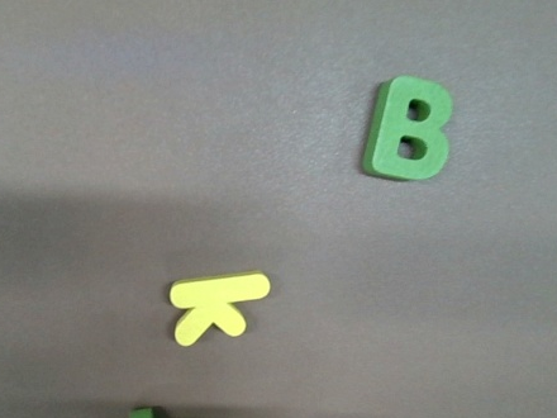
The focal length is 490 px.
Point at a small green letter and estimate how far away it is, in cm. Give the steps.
Location: (406, 96)
Opposite edges: (400, 179), (423, 79)
Span in pixels = √((423 - 400)² + (179 - 79)²) = 103 px
Real span ≈ 3.2 cm
Depth = focal length × real span / span in pixels = 490 × 3.2 / 103 = 15.2 cm
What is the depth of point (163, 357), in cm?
17.6
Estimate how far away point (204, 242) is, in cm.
16.9
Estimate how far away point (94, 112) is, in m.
0.158
